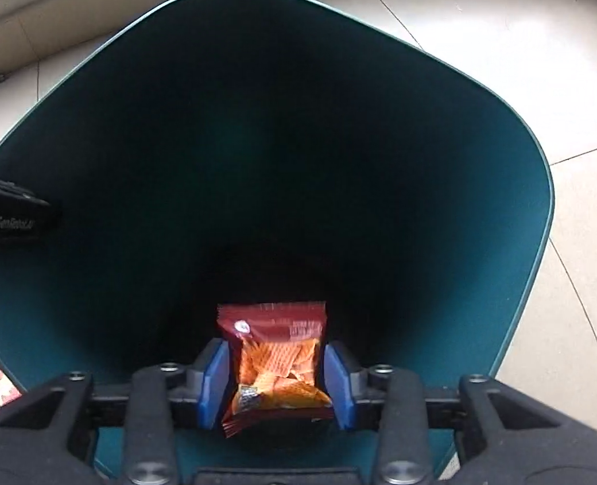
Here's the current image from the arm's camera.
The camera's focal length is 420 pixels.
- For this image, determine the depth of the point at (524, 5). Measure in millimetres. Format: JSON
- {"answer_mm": 718}
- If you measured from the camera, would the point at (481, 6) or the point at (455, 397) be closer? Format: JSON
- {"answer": "point at (455, 397)"}
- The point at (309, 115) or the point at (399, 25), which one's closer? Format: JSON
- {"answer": "point at (309, 115)"}
